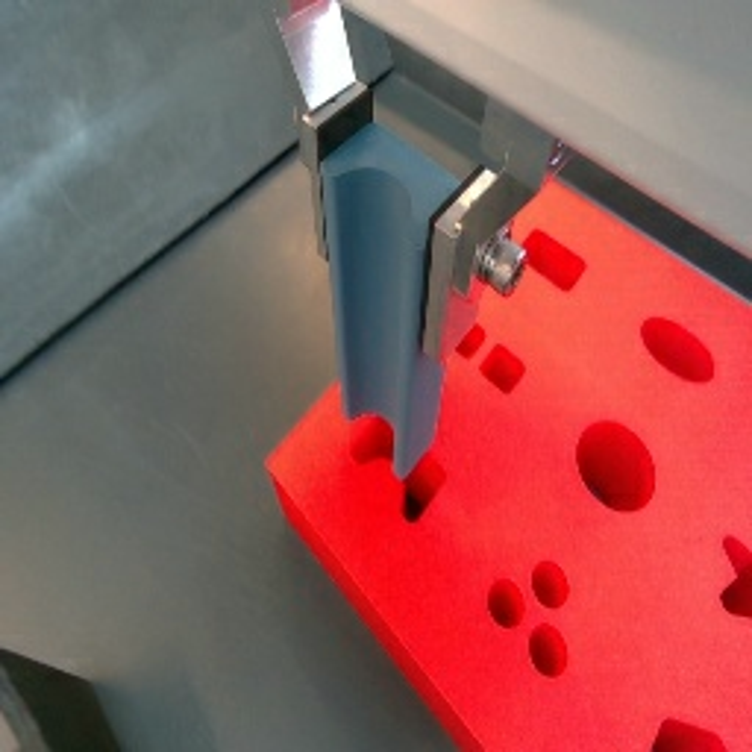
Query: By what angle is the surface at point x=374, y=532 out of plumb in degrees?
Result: Approx. 89°
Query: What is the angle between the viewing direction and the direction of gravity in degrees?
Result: Approx. 34°
